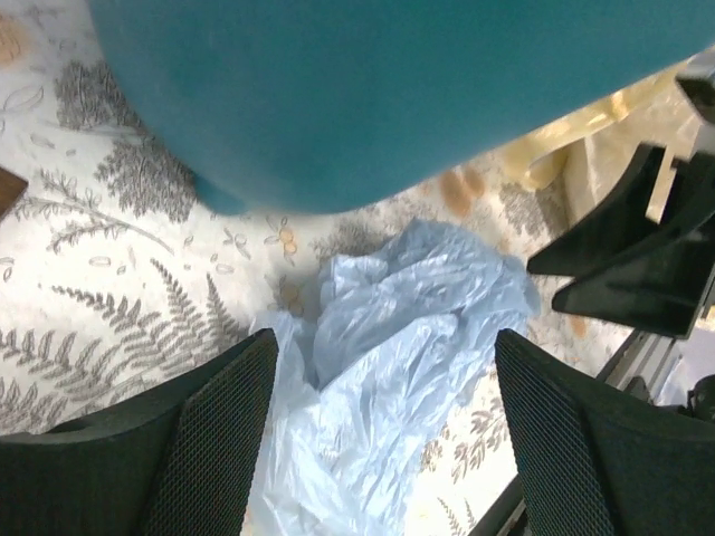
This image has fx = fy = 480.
From where the camera is, is the spot at [31, 198] the more distant one compared to the spot at [678, 353]? No.
Guess how far the spot at [656, 412] is from the lens. Report lengths in cm. 8.0
Estimate depth: the spot at [378, 471]. Report lengths in cm. 24.0
Say how far the spot at [201, 209] is from the spot at [426, 278]. Report lengths in cm. 12.9
Is it the spot at [426, 278] or the spot at [202, 99] that's closer to the camera? spot at [202, 99]
i need the depth for the spot at [201, 209]
Report lengths in cm. 26.7
